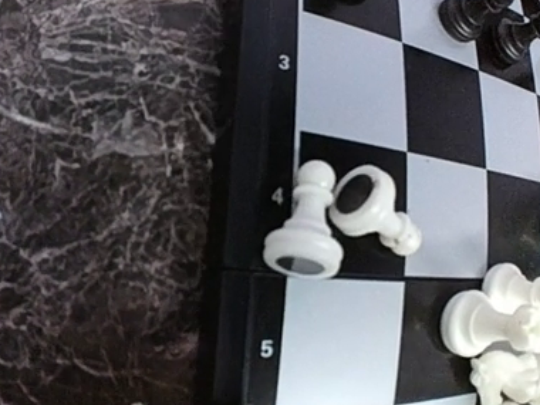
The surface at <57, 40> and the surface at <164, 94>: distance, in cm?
Best guess: 3.0cm.
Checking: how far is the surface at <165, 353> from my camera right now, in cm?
The camera is 10.9cm from the surface at <165, 353>.
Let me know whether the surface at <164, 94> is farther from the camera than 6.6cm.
Yes.
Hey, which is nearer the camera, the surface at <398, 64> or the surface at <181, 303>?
The surface at <181, 303> is in front.
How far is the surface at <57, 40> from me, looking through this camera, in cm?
It's 10.7cm away.
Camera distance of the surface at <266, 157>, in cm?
I'd estimate 11.3cm.
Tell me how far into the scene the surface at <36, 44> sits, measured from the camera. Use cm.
Around 10.5cm.
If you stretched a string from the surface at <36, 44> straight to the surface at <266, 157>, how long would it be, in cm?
roughly 6.3cm
